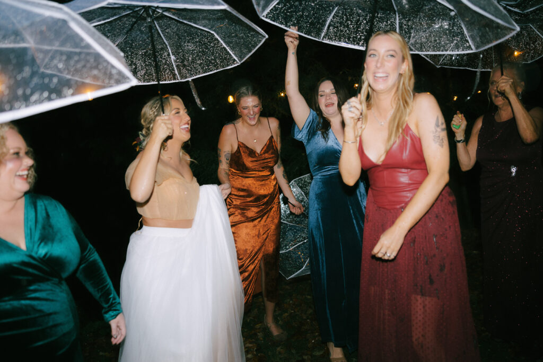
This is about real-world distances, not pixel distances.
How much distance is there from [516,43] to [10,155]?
4061 mm

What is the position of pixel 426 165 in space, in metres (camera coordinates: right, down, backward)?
(0.88, -0.09, -2.13)

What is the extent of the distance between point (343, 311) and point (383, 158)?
5.70 ft

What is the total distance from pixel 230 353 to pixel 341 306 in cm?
110

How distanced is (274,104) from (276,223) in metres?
3.14

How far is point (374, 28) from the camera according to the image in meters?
2.86

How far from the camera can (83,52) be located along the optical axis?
1547 mm

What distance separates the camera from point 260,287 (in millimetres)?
4340

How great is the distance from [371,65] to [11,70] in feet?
5.70

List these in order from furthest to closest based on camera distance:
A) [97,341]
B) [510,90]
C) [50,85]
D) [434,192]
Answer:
[97,341] → [510,90] → [434,192] → [50,85]

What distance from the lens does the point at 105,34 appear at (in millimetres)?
2896

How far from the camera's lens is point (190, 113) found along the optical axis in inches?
268

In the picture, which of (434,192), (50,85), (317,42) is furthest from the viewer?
(317,42)

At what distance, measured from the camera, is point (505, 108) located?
3367mm

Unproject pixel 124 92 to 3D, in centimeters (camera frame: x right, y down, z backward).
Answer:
(-290, -175, -735)

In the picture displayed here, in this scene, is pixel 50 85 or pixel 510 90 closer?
pixel 50 85

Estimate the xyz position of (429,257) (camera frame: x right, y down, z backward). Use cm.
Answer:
(88, 43, -208)

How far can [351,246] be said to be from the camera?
131 inches

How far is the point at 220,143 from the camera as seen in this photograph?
160 inches

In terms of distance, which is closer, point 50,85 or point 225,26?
point 50,85

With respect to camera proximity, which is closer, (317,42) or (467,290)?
(467,290)

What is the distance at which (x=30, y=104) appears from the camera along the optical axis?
1474mm

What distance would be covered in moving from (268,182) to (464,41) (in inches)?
92.7
